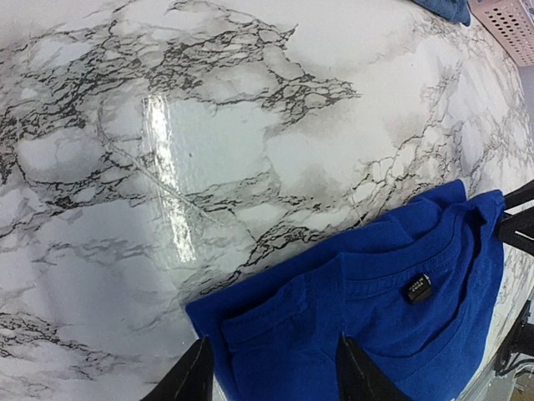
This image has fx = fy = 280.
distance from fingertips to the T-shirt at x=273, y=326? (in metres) 0.029 m
